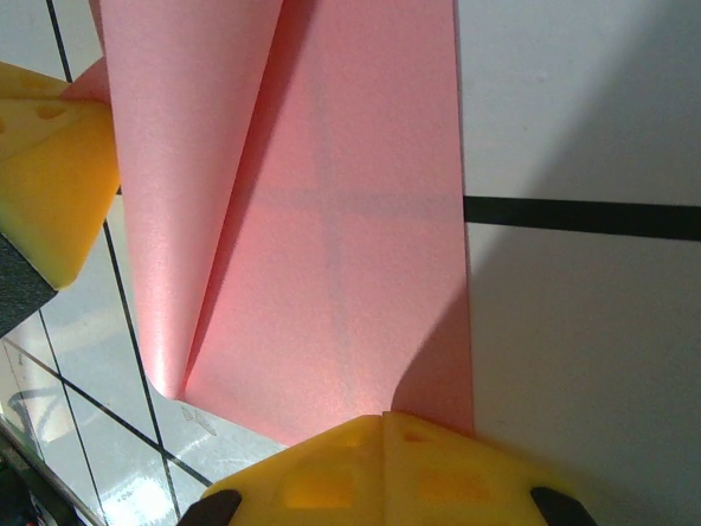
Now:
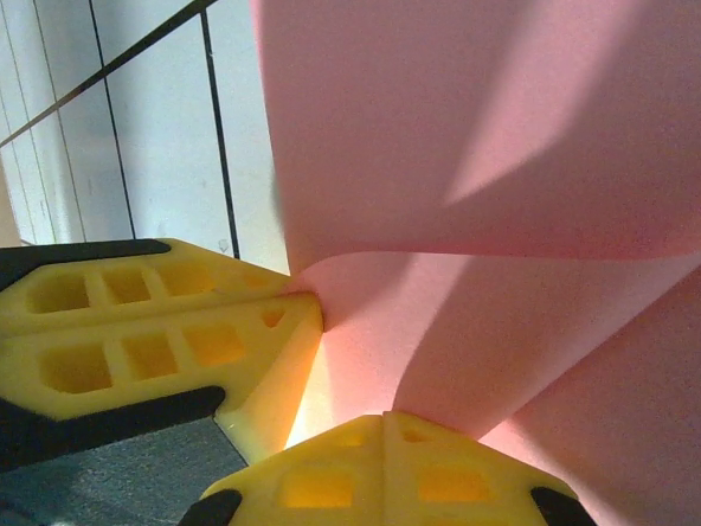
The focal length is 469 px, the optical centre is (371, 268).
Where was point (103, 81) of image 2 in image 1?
out of view
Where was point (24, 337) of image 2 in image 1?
out of view
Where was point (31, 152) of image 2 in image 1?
out of view
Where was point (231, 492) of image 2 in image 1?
on the gripper
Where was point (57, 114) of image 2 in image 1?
out of view
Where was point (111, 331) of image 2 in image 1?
out of view
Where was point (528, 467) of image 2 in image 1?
on the gripper
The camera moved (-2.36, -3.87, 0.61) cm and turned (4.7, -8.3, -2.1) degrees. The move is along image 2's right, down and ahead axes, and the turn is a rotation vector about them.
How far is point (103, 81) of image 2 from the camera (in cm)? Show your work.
Match in image 1: out of view, so can't triangulate
Depth by eye ~ 20.4 cm
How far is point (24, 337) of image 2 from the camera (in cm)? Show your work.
Match in image 1: out of view, so can't triangulate
Depth by eye ~ 8.2 cm
